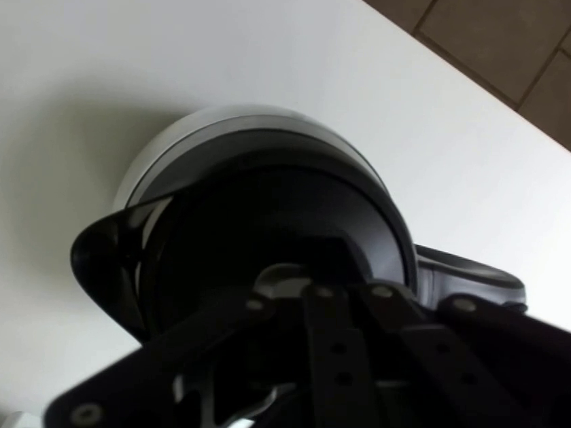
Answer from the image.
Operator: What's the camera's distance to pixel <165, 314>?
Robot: 0.173 metres
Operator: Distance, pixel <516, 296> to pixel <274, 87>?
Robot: 0.230 metres
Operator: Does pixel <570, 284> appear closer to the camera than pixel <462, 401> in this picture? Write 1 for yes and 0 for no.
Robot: 0
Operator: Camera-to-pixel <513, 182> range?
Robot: 0.430 metres
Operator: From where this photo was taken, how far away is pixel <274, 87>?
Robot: 0.385 metres
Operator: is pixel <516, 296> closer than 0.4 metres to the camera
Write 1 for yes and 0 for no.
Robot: 1
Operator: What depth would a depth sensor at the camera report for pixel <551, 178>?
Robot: 0.435 metres
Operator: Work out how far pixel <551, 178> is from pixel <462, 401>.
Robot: 0.401 metres
